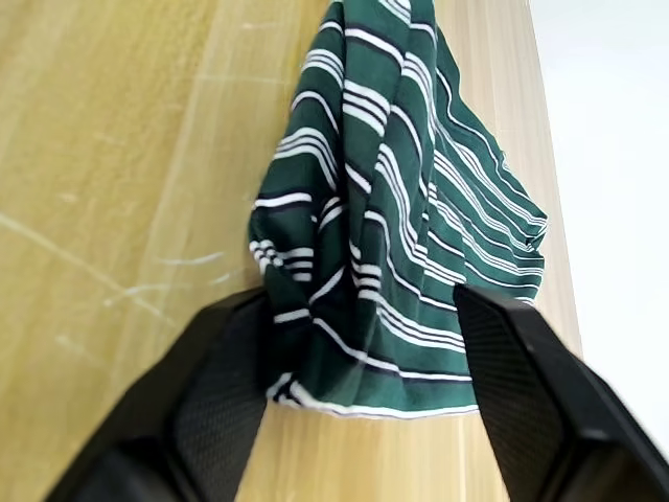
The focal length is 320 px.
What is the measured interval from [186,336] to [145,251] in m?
0.04

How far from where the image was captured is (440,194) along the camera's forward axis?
0.20 m

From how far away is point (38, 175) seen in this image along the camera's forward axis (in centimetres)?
8.3

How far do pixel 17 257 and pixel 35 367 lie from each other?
28 millimetres

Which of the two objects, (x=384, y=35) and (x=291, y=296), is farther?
(x=384, y=35)

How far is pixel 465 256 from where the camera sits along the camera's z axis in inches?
8.55

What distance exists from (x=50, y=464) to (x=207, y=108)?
11.2 centimetres

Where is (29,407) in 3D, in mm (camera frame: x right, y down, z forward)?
(-77, 35, 79)

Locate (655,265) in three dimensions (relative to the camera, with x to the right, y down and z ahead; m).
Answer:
(0.539, -0.003, 0.529)

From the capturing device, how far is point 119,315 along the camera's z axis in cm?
8.7

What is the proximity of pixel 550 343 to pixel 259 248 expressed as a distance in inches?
3.05

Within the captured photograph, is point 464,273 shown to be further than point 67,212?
Yes

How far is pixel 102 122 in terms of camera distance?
0.09 metres

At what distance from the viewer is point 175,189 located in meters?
0.10

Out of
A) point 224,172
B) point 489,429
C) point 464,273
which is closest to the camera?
point 489,429

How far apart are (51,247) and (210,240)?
0.04 metres

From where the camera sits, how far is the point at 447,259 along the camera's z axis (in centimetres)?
19.3

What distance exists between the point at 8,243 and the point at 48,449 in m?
0.05

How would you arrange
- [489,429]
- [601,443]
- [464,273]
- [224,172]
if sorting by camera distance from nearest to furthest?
[601,443] < [489,429] < [224,172] < [464,273]

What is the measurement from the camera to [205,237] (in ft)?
0.33

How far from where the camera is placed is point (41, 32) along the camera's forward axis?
85mm

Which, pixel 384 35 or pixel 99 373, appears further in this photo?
pixel 384 35

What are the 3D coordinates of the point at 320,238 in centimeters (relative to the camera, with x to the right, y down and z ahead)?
(-0.5, -0.9, 10.1)
